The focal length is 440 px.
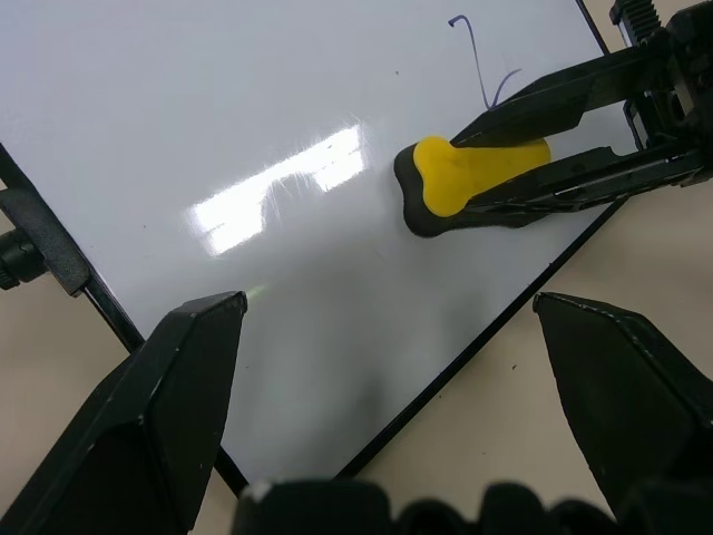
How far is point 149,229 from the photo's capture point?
0.13 meters

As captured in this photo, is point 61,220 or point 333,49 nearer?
point 61,220

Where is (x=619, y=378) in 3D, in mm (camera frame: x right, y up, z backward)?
(45, -19, -74)

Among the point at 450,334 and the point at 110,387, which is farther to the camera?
the point at 450,334

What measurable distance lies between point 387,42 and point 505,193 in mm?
84

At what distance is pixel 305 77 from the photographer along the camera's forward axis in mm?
161

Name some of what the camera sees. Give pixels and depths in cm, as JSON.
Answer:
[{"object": "drawing stroke", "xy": [477, 65], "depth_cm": 19.9}]

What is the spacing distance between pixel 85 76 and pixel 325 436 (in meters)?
0.13

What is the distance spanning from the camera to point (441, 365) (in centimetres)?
16.5

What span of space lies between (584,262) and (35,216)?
21.2 cm

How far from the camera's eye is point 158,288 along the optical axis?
0.12 m

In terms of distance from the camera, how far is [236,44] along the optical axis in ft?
0.49

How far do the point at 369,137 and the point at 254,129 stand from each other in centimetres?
4.5

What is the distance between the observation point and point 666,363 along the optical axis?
67 mm

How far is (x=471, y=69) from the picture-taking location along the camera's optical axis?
0.647ft

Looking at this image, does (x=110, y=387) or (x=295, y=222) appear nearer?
(x=110, y=387)

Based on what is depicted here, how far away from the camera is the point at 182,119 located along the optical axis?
13.8 cm

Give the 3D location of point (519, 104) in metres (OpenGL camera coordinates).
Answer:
(0.056, 0.057, -0.150)
